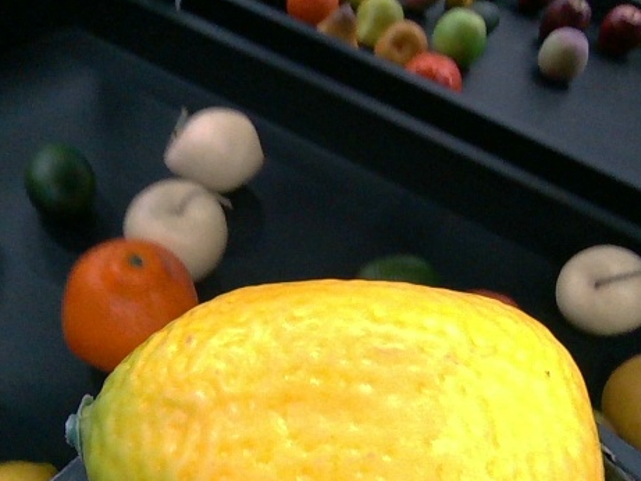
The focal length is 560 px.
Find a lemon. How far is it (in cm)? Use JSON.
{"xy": [346, 458], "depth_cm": 6.5}
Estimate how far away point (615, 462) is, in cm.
8.2
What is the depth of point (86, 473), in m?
0.08
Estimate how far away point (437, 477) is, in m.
0.07
